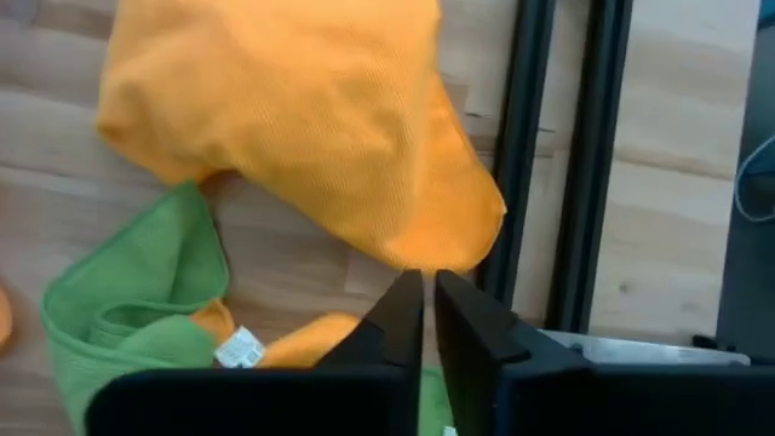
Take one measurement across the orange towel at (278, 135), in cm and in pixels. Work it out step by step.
Actual span ~ 22.5 cm
Opposite edges: (102, 135), (464, 135)
Span in pixels = 464 - 102 = 362 px
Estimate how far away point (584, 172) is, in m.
0.267
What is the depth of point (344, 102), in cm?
21.8
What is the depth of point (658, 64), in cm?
28.0
